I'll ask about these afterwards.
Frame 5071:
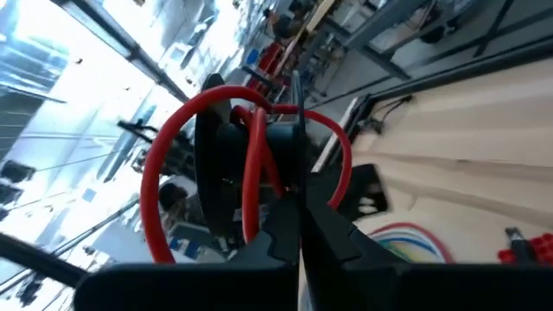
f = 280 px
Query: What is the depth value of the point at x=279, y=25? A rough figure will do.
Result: 4.6 m
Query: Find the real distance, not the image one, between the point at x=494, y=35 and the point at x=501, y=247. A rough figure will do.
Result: 2.0 m
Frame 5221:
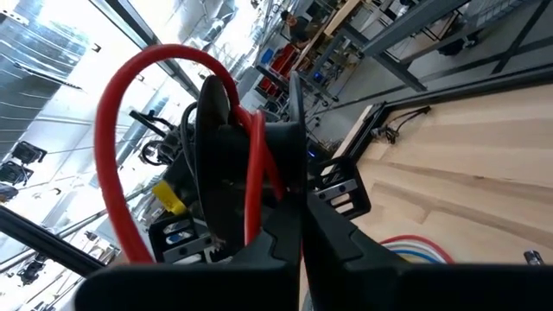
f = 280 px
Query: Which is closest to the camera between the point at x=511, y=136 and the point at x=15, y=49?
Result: the point at x=511, y=136
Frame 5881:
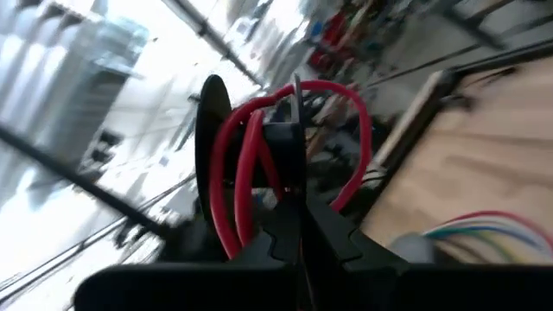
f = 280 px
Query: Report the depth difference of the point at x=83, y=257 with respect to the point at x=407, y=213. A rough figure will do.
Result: 2.6 m
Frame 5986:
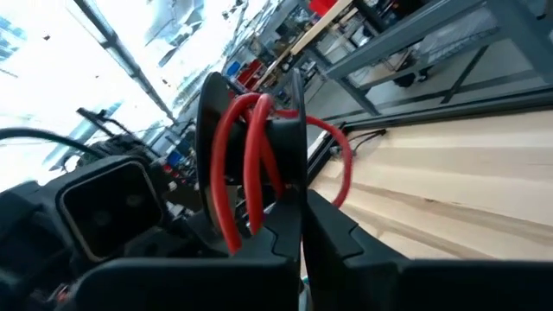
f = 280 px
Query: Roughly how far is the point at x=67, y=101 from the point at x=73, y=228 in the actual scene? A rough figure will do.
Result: 4.5 m
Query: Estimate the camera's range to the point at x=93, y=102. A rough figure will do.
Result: 3.9 m
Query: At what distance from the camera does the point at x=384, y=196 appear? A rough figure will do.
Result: 0.4 m
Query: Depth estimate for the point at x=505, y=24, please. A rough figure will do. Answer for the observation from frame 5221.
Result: 1.9 m
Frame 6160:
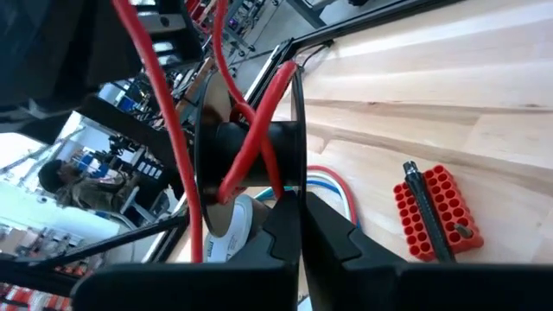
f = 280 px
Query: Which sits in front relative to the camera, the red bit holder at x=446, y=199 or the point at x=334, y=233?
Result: the point at x=334, y=233
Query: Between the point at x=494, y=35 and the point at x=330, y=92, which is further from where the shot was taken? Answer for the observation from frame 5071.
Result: the point at x=330, y=92
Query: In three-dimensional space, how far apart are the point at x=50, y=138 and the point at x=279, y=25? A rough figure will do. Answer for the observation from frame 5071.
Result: 3.6 m
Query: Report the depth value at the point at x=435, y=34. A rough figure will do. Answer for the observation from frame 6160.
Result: 0.3 m
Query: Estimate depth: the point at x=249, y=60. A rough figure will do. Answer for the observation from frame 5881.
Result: 4.8 m
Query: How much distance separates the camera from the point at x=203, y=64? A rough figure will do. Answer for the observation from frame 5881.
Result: 4.2 m
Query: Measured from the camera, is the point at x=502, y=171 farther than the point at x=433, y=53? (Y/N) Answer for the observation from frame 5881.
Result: N
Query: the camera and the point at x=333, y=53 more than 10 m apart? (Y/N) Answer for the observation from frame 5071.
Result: N
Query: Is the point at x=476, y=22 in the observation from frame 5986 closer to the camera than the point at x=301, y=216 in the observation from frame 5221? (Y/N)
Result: N
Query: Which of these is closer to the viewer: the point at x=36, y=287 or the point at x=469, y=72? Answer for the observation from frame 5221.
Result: the point at x=469, y=72
